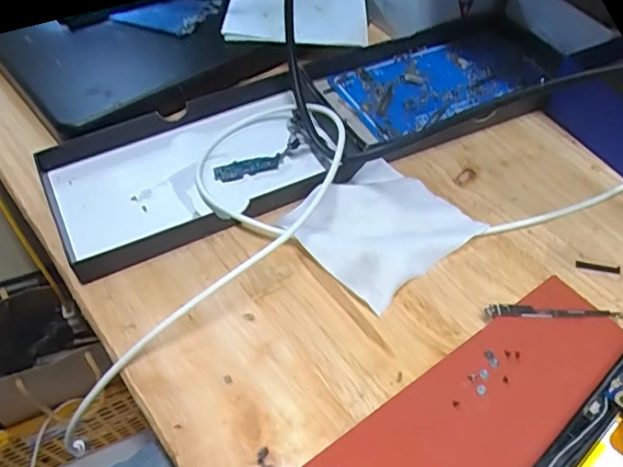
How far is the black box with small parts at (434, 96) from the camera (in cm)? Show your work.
Endpoints: (339, 114), (555, 51)
Physical size ≈ 15.3 cm
Apparent size = √((555 − 339)² + (114 − 51)²) = 225 px
Focal length ≈ 540 px
Depth = focal length × physical size / apparent size = 540 × 15.3 / 225 = 36.7 cm
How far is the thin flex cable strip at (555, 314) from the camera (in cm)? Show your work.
Endpoints: (484, 311), (620, 312)
Physical size ≈ 6.8 cm
Apparent size = √((620 − 484)² + (312 − 311)²) = 136 px
Depth = focal length × physical size / apparent size = 540 × 6.8 / 136 = 27.0 cm
